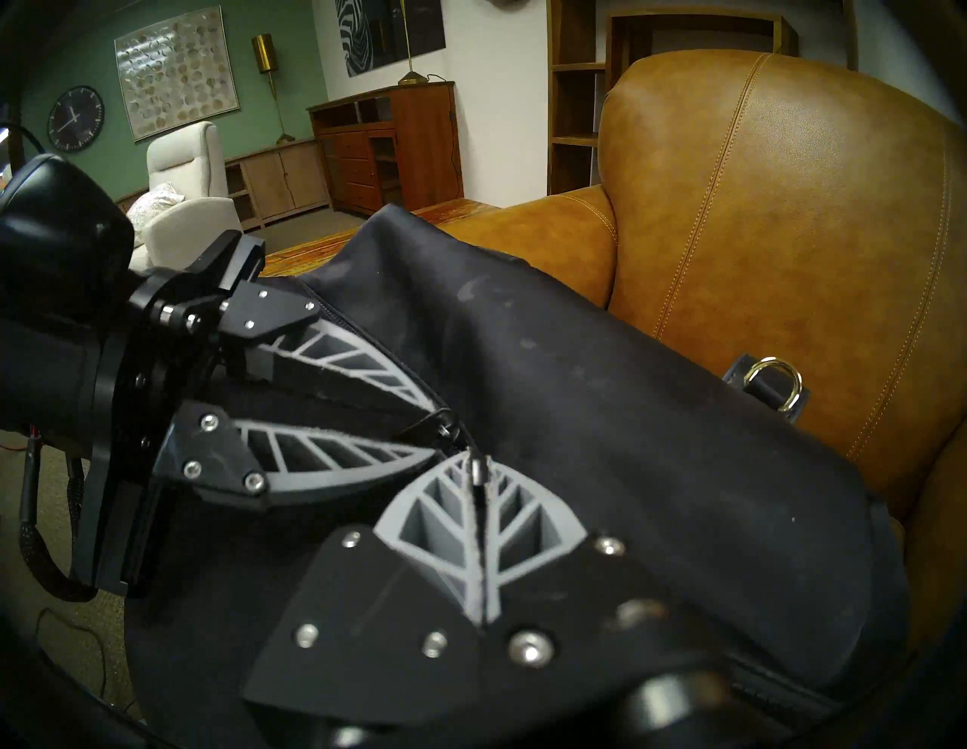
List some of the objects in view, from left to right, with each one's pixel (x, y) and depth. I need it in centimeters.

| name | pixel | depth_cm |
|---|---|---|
| white pillow | [156, 201] | 181.8 |
| white armchair | [190, 158] | 197.4 |
| gold table lamp | [263, 47] | 268.9 |
| light wooden sideboard | [266, 186] | 319.7 |
| zebra picture | [373, 33] | 244.4 |
| reddish wooden cabinet | [399, 145] | 217.9 |
| wooden bookshelf | [578, 81] | 140.8 |

